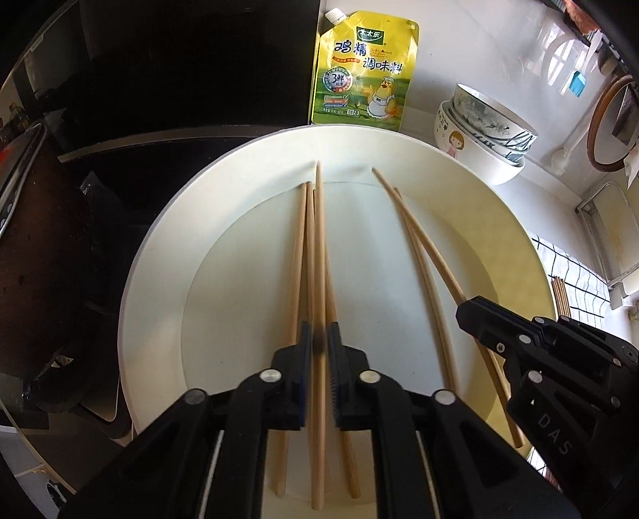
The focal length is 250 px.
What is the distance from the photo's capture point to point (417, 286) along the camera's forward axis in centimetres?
17.9

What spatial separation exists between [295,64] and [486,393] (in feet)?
1.17

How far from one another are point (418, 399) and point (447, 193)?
182 mm

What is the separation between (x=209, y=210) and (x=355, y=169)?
0.408ft

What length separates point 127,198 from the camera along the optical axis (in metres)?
0.21

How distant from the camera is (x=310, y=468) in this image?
4.60 inches

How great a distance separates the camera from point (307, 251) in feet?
0.58

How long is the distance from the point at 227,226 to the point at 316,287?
85 mm

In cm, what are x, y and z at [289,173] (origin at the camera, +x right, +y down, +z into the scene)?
(-2.4, -7.5, 18.6)

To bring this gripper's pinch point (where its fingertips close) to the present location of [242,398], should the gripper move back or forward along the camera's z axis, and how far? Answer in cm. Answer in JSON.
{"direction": "back", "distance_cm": 6.4}

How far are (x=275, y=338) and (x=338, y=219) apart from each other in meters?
0.10

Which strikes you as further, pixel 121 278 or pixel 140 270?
pixel 121 278

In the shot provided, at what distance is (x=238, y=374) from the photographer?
14.0 centimetres

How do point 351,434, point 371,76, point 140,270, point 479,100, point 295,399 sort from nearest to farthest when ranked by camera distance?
point 295,399 < point 140,270 < point 351,434 < point 479,100 < point 371,76

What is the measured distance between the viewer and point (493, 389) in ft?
0.48

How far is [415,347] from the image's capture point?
159 millimetres

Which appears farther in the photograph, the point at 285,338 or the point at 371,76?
the point at 371,76

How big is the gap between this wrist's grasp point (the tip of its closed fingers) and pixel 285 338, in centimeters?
3.1

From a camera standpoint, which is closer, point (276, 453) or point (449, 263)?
point (276, 453)

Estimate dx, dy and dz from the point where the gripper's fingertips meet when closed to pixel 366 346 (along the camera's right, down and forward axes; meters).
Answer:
(0.032, 0.018, 0.027)

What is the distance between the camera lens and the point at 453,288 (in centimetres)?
14.8

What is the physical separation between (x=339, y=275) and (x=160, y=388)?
5.53 inches

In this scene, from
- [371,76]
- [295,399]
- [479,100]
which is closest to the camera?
[295,399]

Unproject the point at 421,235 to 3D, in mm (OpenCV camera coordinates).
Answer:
(83, -26, 184)

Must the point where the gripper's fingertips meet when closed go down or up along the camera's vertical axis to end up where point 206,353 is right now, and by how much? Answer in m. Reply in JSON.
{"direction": "down", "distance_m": 0.021}

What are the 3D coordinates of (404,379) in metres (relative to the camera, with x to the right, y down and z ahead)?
(0.059, 0.077, 0.149)

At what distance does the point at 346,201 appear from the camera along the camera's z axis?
0.20 metres
